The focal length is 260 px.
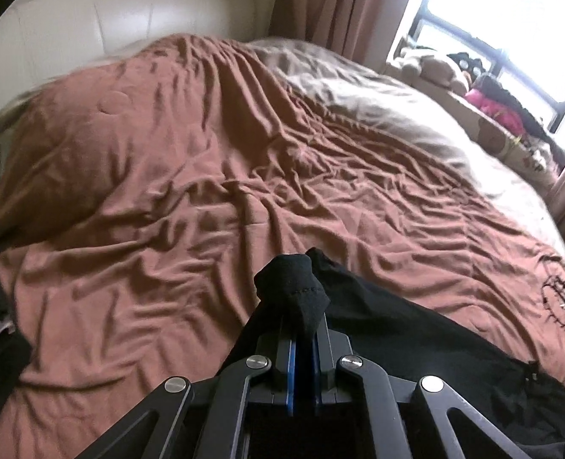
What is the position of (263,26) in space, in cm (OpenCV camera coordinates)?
(-11.2, -101.9, 101.8)

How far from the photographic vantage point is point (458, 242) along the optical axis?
1.381 feet

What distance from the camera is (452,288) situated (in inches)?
13.18

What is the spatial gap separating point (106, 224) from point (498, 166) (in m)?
1.34

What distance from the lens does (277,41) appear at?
84.0cm

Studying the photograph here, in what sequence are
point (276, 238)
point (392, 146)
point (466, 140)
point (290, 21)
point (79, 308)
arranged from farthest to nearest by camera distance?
1. point (290, 21)
2. point (466, 140)
3. point (392, 146)
4. point (276, 238)
5. point (79, 308)

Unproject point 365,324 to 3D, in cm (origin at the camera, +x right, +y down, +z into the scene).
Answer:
(9.4, 10.8, 27.6)

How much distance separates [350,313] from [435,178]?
0.46 m

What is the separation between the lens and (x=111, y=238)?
0.903ft

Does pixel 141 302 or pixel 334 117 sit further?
pixel 334 117

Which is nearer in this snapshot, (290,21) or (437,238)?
(437,238)

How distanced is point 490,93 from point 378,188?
51.52 inches

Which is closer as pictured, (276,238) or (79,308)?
(79,308)

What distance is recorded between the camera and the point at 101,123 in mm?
272

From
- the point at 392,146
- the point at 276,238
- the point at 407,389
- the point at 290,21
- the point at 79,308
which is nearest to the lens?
the point at 407,389

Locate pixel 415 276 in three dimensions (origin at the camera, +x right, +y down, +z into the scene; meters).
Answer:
(0.190, 0.066, 0.336)

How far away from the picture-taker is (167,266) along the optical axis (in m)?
0.28

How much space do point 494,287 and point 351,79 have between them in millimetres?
792

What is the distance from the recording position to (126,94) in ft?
1.02

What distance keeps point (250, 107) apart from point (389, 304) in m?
0.43

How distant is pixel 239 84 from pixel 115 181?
0.33 meters

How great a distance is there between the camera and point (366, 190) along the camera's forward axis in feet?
1.54

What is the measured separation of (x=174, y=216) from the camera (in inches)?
12.33
